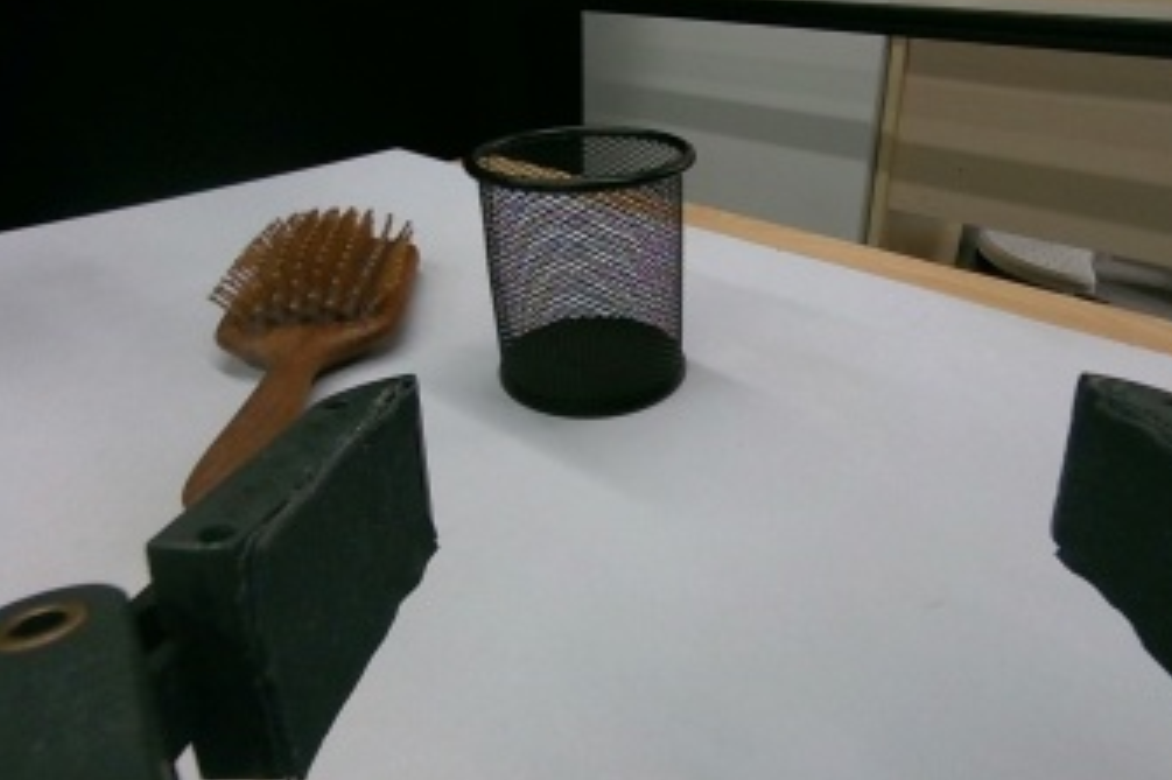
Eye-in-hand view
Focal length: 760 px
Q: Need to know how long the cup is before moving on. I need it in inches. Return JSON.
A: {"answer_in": 5.0}
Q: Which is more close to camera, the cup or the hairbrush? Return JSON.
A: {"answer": "cup"}
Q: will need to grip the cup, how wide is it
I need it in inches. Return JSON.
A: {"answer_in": 3.1}
